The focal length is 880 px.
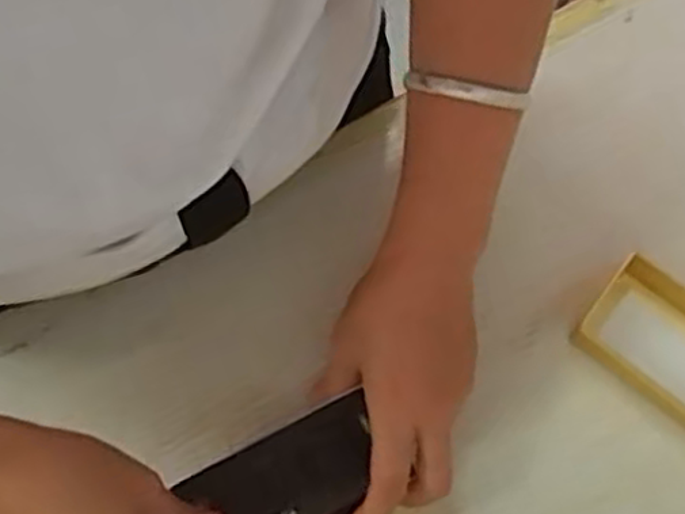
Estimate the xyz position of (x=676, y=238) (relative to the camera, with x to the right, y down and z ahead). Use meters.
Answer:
(0.195, -0.011, 0.494)

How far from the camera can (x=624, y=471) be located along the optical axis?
46.0 cm

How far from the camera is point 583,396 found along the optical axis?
471mm

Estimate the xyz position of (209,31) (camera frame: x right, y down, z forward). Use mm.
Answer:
(-42, -74, 301)

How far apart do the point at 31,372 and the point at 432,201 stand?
246 millimetres

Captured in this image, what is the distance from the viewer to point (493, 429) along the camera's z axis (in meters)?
0.469

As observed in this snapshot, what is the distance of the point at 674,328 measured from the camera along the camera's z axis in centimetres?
47.9

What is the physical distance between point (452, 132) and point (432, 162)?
0.054 feet

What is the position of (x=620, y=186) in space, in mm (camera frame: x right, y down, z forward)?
(165, -41, 504)

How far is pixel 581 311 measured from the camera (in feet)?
1.574

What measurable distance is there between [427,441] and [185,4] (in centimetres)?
22.6

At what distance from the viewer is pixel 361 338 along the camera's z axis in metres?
0.421

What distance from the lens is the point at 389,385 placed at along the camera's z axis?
1.332 ft

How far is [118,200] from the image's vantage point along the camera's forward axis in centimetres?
32.8

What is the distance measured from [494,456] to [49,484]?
0.224 metres

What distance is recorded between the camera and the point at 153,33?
11.43 inches
